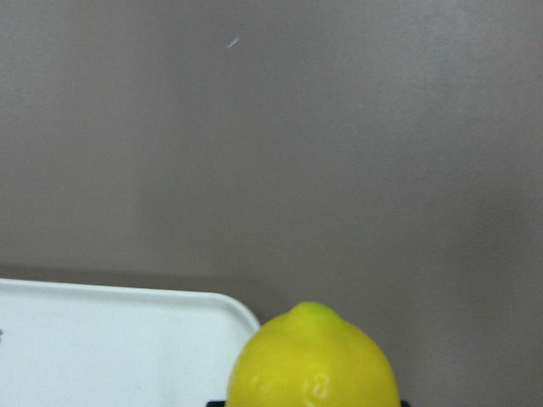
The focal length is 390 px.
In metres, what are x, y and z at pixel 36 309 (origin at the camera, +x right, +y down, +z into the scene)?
(-0.163, 0.075, 0.270)

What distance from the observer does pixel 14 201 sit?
283mm

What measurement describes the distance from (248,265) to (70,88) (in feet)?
0.593

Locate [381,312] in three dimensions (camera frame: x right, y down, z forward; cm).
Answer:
(6.3, 6.4, 22.8)

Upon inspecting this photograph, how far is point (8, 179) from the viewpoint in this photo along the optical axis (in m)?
0.286

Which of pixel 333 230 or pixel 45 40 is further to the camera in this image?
pixel 45 40

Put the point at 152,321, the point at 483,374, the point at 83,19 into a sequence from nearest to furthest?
the point at 483,374 → the point at 152,321 → the point at 83,19

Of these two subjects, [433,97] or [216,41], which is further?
[216,41]

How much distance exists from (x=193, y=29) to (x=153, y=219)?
13.1 cm

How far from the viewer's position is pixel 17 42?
0.294m

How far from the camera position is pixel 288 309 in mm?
238

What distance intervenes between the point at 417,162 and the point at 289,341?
147 millimetres

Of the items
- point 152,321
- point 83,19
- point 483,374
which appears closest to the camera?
point 483,374

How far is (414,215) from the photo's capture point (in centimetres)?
22.9

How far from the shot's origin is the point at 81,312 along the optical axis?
10.35 inches

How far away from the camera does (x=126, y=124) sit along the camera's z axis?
0.883 ft

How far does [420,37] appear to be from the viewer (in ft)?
0.775

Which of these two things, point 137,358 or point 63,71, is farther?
point 63,71

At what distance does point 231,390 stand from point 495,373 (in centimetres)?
16.3

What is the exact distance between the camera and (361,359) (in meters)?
0.126

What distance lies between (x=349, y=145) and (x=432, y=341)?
0.402 ft

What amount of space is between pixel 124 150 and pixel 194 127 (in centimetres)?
5.2

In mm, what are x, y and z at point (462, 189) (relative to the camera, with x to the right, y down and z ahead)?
(109, -7, 225)
